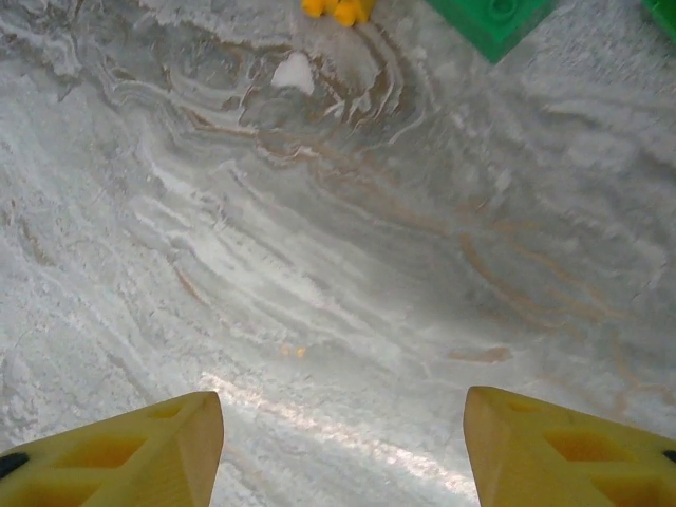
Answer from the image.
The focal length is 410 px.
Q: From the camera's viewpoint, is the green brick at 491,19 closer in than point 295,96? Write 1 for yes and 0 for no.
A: 1
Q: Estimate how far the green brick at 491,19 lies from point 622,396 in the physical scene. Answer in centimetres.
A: 15 cm.
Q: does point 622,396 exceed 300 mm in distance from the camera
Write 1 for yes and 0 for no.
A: 0
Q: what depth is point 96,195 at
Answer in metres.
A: 0.21 m.
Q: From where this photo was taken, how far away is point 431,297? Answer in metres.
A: 0.17 m.
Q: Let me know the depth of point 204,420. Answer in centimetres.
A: 8 cm.
